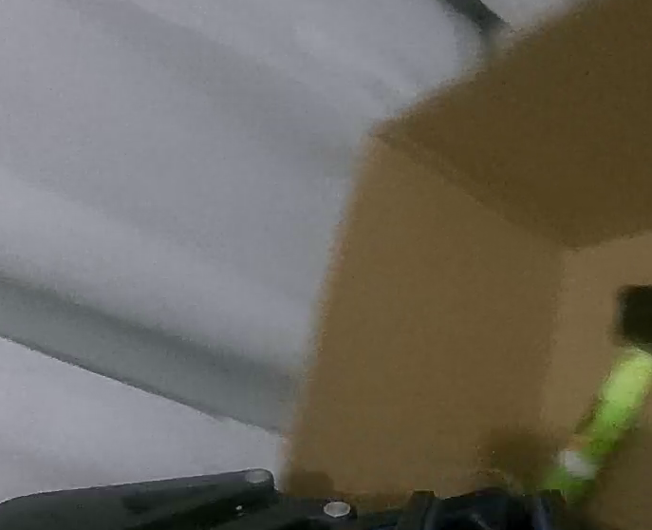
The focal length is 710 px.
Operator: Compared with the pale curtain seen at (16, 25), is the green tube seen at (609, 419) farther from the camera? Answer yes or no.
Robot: no
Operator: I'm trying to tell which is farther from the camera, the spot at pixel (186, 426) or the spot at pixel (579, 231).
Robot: spot at pixel (186, 426)
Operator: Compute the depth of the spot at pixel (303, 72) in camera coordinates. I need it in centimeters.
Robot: 117.5
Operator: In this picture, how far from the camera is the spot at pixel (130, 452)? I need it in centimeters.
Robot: 98.5
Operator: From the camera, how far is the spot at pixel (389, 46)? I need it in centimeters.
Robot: 124.1
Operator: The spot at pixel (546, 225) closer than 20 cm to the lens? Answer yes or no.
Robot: no
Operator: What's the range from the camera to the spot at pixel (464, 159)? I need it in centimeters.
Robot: 26.1
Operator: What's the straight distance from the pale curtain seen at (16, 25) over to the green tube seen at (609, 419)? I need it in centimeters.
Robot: 100.5
